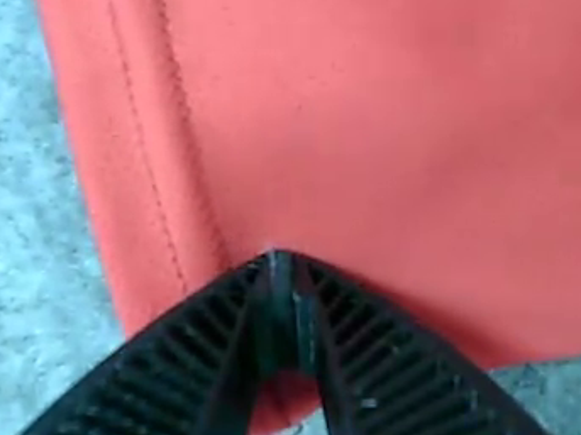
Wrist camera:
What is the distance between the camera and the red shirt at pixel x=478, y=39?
Roughly 12.0 cm.
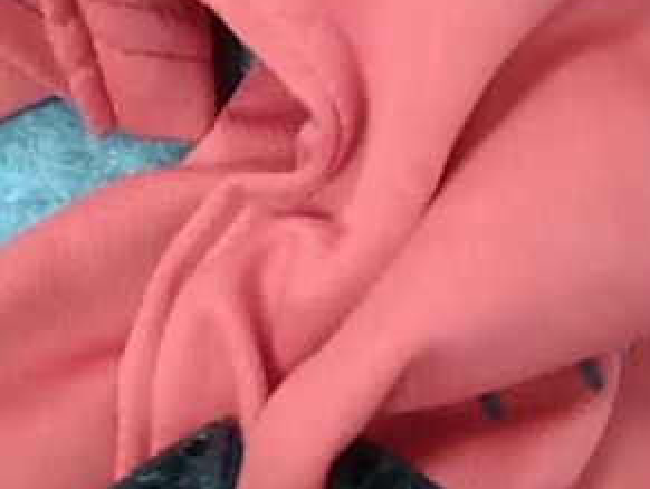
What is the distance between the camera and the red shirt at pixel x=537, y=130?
Roughly 11.5 cm.
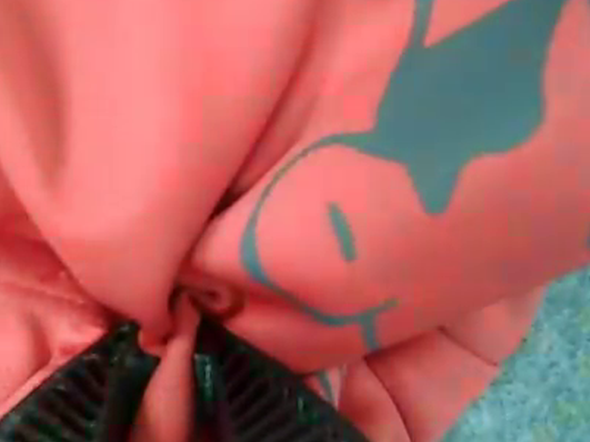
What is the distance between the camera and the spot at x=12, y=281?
Roughly 11.5 cm.
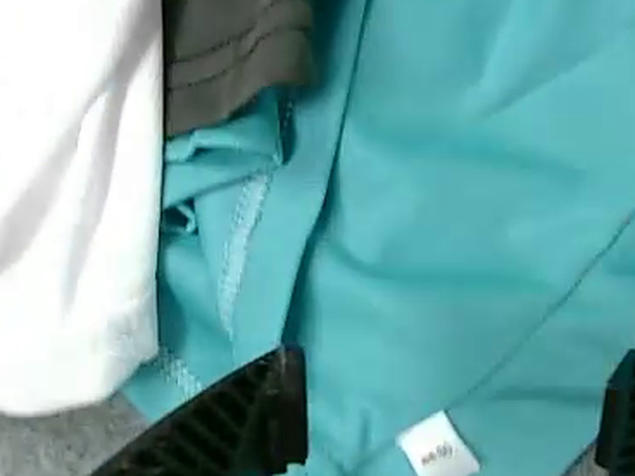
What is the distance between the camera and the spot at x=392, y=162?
Roughly 20.2 cm.
